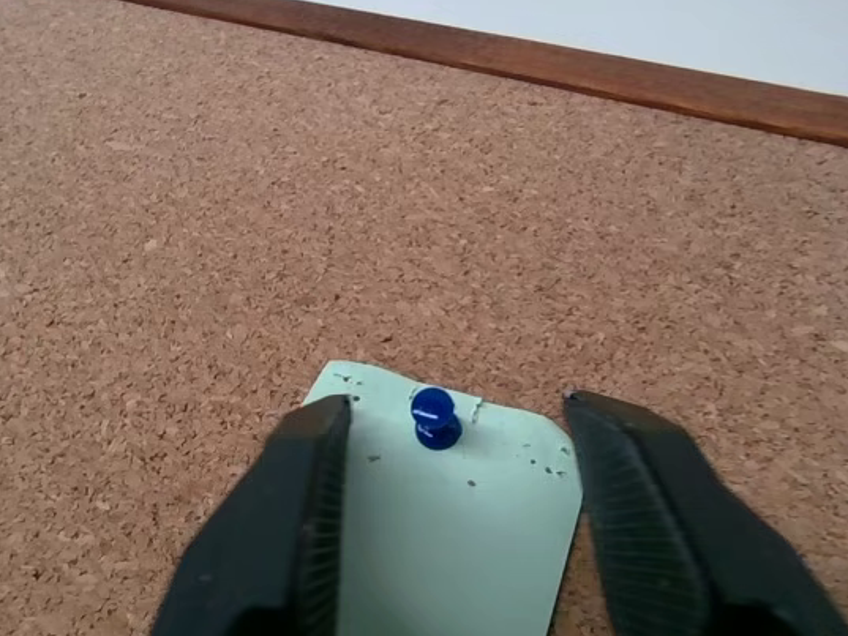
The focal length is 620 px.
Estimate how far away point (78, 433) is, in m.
0.116
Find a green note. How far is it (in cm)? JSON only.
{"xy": [442, 564], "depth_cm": 9.5}
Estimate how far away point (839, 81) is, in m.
0.176
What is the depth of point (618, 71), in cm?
17.1
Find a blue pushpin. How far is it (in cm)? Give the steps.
Pixel: (433, 415)
Edge pixels: (425, 389), (445, 449)
Span in pixels = √((445 − 425)² + (449 − 389)²) = 63 px
Actual span ≈ 1.1 cm
Distance = focal length × actual span ÷ span in pixels = 620 × 1.1 ÷ 63 = 10.8 cm
